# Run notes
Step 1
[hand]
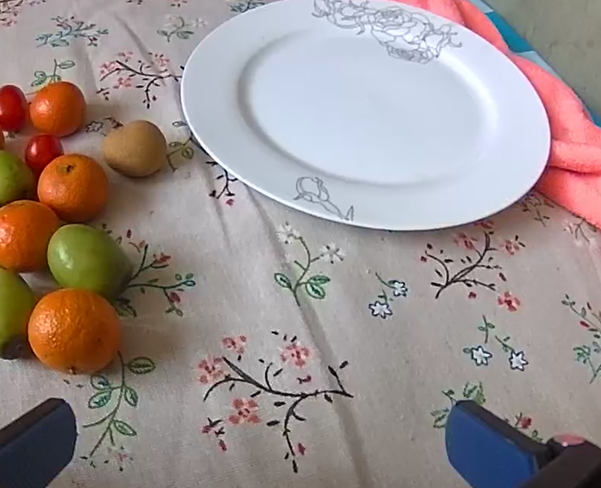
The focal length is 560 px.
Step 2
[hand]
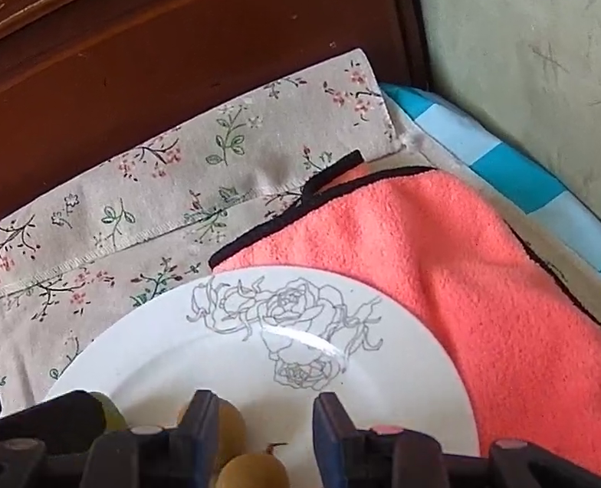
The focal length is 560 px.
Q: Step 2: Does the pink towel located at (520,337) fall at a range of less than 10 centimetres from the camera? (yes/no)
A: No.
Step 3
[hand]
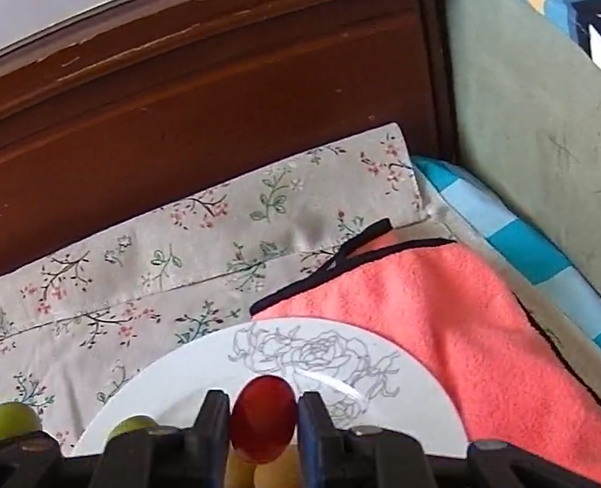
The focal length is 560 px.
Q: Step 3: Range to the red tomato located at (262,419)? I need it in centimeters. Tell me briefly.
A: 13.1 centimetres or so.
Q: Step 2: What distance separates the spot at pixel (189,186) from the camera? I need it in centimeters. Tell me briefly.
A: Its depth is about 35.1 centimetres.
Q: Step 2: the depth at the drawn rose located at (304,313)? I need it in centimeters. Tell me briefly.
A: I'd say 25.1 centimetres.
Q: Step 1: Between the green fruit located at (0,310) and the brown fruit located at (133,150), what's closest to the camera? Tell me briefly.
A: The green fruit is nearer the lens.
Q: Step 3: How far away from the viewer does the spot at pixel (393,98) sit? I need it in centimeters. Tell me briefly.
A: Depth: 42.7 centimetres.
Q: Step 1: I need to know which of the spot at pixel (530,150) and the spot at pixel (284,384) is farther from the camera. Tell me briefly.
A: The spot at pixel (530,150) is farther.
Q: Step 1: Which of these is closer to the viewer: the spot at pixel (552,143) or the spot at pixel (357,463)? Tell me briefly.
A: Pretty sure it's the spot at pixel (357,463).
